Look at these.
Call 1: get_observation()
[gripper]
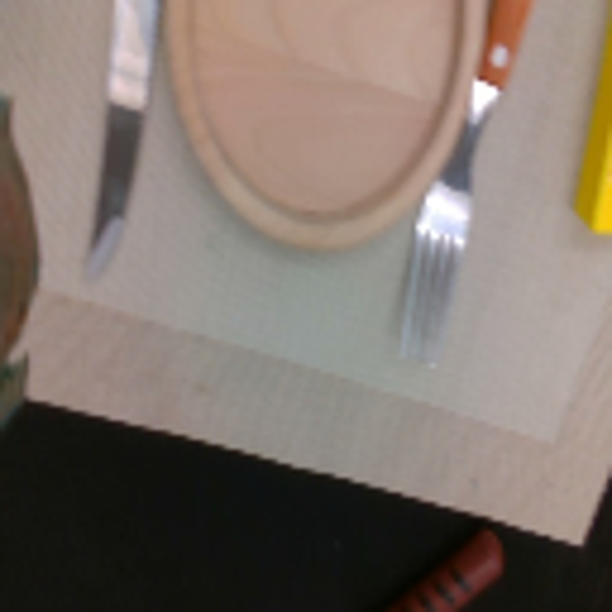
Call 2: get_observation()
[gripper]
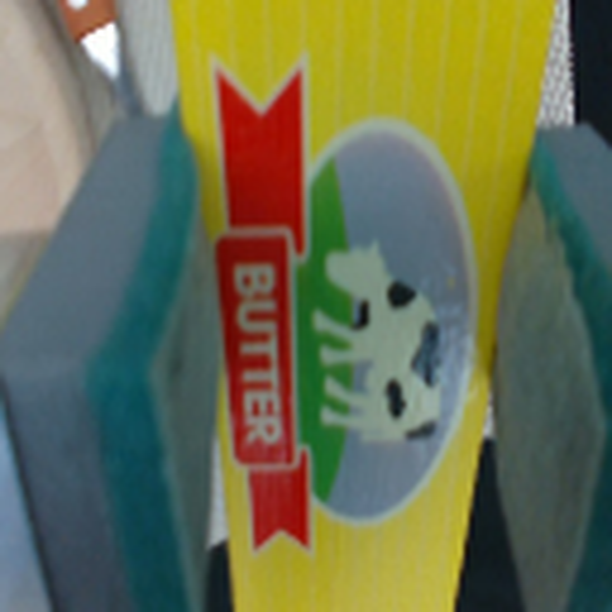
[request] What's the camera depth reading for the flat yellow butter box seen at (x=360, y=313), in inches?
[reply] 3.4 inches
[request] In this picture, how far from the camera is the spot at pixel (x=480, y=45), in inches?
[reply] 2.8 inches
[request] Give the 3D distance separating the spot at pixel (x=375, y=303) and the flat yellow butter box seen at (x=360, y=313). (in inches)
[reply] 0.1 inches
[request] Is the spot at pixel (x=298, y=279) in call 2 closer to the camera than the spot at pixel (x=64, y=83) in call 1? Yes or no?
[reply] yes
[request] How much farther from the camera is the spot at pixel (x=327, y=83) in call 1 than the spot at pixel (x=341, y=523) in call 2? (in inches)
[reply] 6.0 inches
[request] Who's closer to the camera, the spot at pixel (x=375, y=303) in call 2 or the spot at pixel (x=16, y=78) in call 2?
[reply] the spot at pixel (x=375, y=303) in call 2
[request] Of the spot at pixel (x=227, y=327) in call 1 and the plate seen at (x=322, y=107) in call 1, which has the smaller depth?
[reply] the plate seen at (x=322, y=107) in call 1
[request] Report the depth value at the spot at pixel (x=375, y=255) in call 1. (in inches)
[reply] 11.3 inches
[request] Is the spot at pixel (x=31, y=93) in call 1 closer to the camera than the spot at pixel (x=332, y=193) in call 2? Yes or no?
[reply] no
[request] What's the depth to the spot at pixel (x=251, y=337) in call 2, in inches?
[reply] 3.5 inches
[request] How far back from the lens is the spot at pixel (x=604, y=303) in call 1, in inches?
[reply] 11.6 inches
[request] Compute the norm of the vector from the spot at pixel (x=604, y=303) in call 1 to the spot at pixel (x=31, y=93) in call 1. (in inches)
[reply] 11.4 inches
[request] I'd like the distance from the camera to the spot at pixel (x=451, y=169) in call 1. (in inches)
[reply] 10.9 inches
